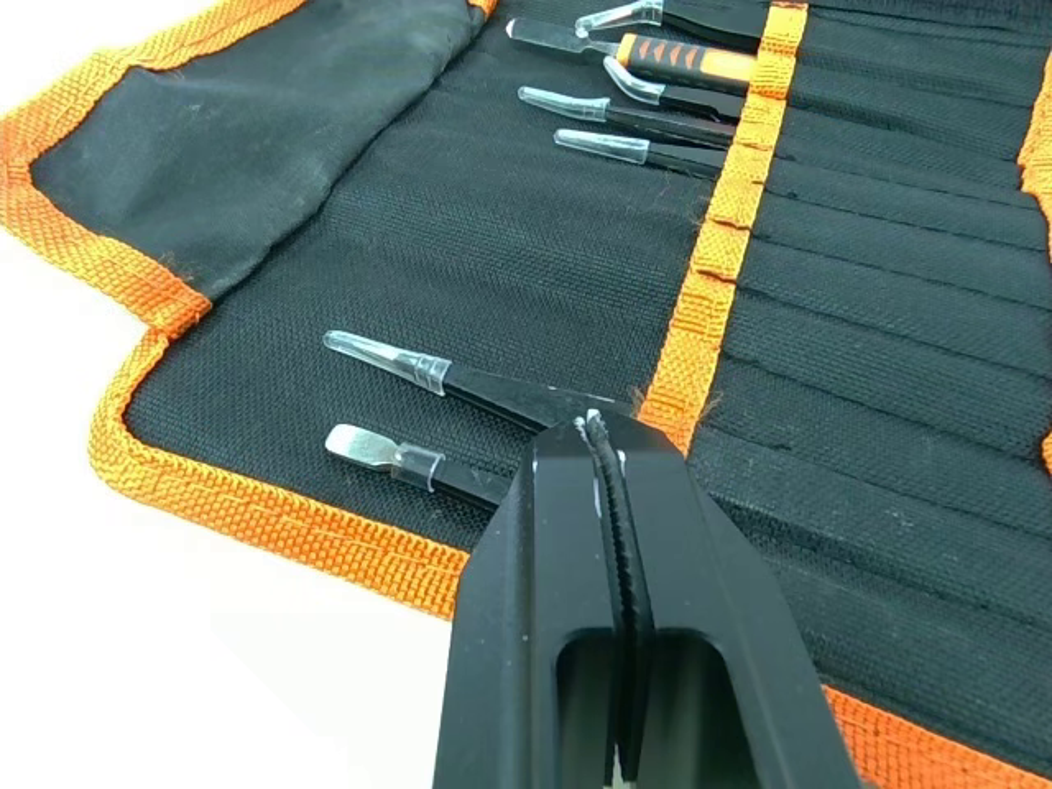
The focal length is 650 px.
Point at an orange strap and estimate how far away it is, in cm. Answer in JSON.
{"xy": [382, 558], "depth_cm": 9.6}
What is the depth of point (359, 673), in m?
0.088
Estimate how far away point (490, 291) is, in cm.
12.7
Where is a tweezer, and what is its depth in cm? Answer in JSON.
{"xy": [663, 127], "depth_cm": 15.8}
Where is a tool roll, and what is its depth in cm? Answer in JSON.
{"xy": [280, 173], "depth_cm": 14.3}
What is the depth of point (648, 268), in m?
0.129
